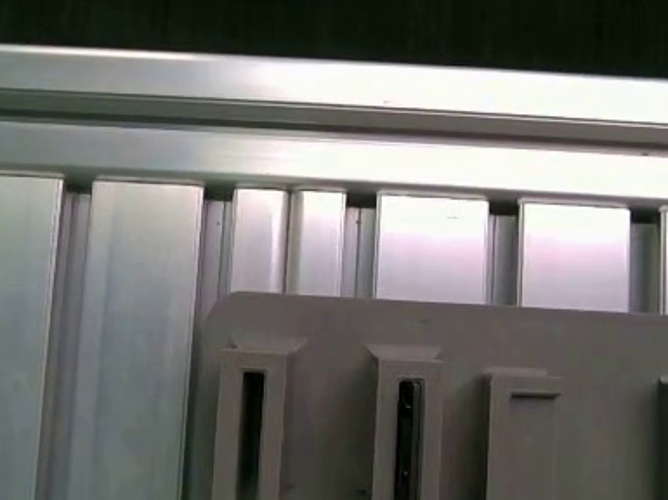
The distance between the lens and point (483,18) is 102.5 cm.
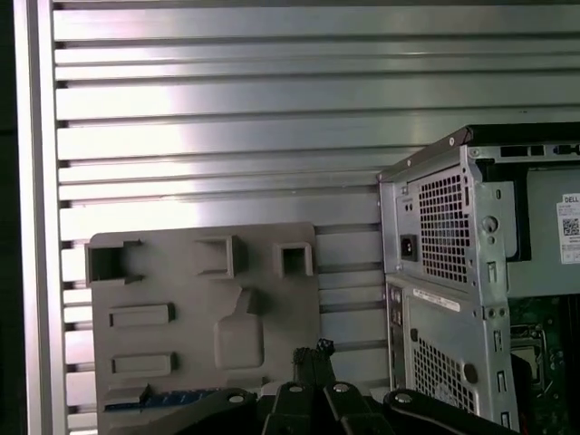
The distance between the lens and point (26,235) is 34.4 cm.
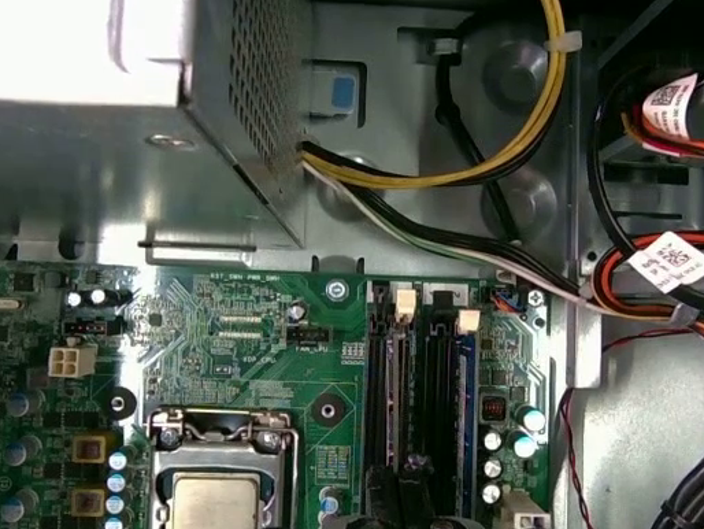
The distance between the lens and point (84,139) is 7.2 cm.
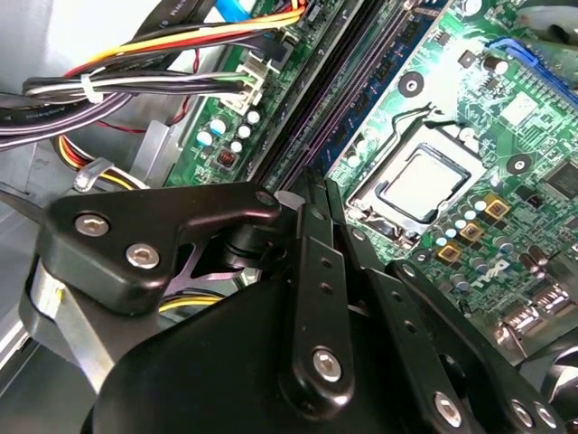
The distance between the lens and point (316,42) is 15.7 cm.
